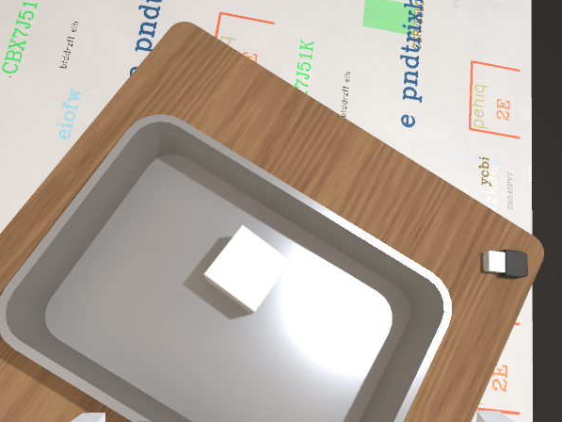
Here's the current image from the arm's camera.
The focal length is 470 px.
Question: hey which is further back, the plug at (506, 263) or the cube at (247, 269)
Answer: plug

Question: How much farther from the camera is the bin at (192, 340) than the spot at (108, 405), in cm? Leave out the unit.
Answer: 8.4

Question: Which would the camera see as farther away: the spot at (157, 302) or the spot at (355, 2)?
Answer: spot at (355, 2)

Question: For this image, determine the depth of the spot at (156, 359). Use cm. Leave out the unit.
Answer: 40.4

